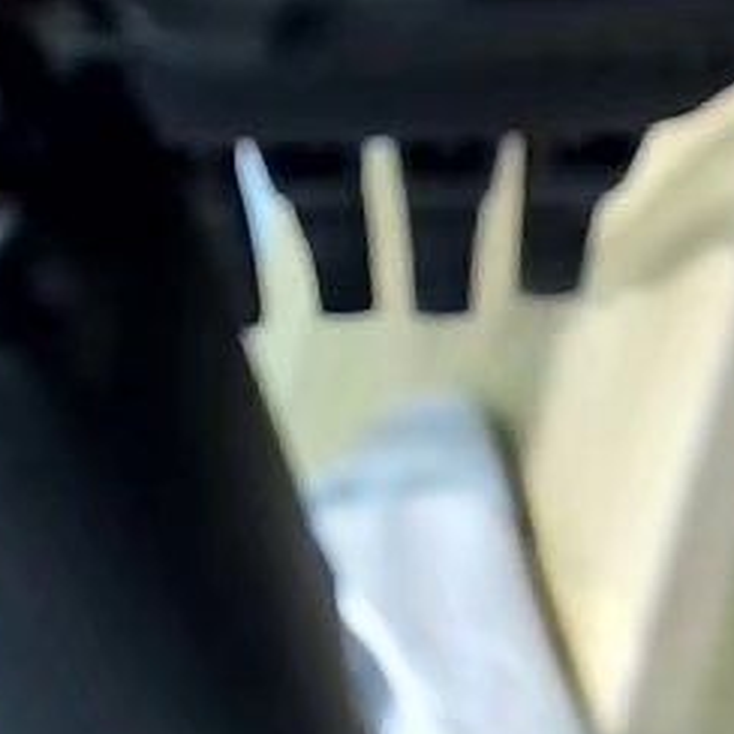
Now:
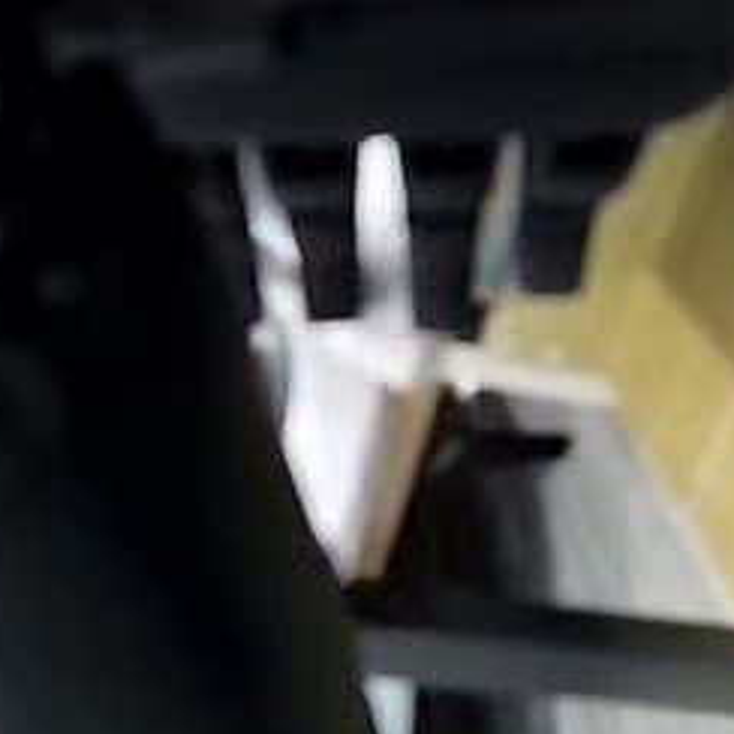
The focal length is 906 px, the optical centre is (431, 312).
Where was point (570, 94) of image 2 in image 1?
on the gripper
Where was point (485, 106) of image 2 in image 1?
on the gripper
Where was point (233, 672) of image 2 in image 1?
on the gripper
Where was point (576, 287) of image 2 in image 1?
on the gripper
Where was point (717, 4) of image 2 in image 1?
on the gripper
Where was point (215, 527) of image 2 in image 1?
on the gripper
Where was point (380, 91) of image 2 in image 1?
on the gripper
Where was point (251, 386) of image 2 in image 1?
on the gripper
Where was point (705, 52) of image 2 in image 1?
on the gripper
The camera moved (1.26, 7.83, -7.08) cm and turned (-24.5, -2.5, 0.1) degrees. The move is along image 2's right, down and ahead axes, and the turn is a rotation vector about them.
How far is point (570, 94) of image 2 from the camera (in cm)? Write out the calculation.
Match in image 1: it moves with the camera, so can't triangulate
Depth ≈ 7.1 cm
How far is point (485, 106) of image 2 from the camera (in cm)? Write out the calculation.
Match in image 1: it moves with the camera, so can't triangulate
Depth ≈ 7.1 cm
